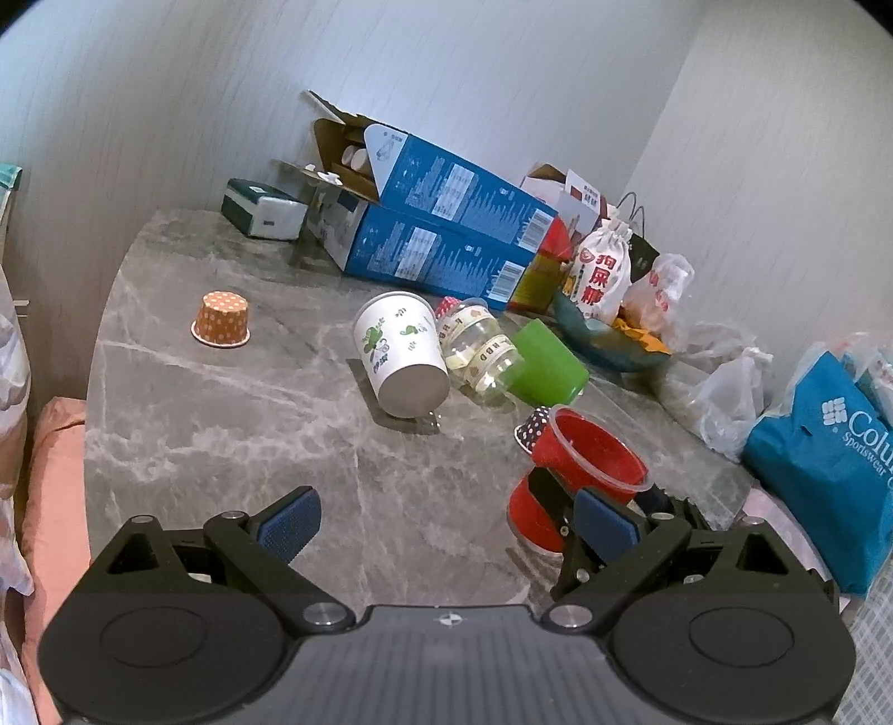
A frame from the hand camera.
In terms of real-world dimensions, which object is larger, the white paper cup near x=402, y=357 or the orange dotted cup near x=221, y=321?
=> The white paper cup
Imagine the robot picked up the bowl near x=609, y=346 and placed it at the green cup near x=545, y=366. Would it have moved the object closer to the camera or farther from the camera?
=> Closer
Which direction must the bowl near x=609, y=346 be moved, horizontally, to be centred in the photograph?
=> Left
